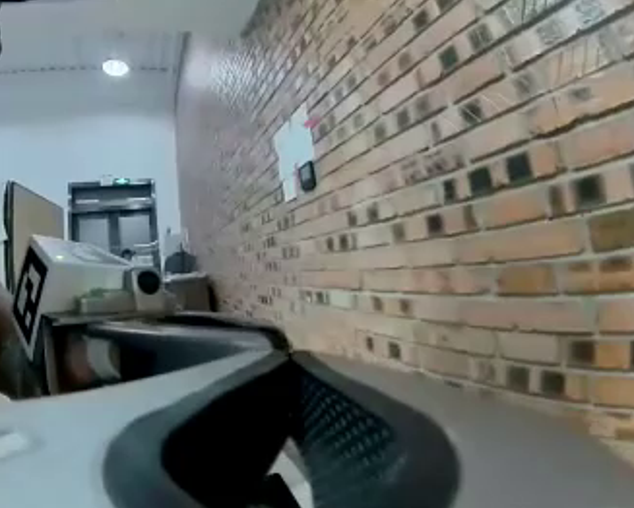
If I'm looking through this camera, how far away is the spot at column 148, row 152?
5.20 m
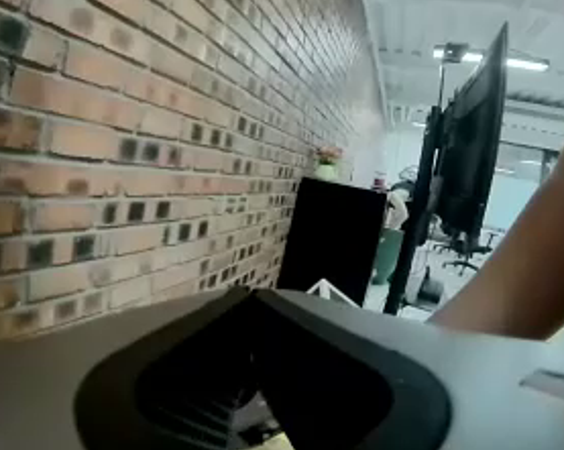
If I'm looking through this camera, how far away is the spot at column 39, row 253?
0.41 m
